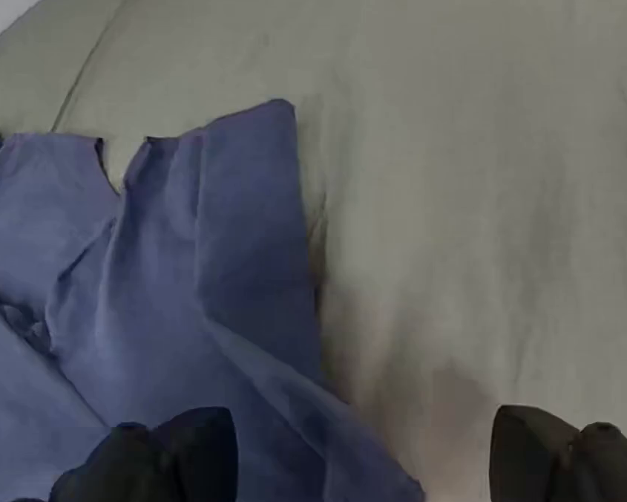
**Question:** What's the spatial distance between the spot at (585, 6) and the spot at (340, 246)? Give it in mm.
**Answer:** 218

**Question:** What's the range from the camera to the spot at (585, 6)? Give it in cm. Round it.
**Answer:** 20

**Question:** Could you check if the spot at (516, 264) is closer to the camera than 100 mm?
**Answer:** no

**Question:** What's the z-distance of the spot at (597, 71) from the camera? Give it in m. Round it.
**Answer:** 0.17

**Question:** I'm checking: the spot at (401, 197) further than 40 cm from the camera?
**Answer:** no

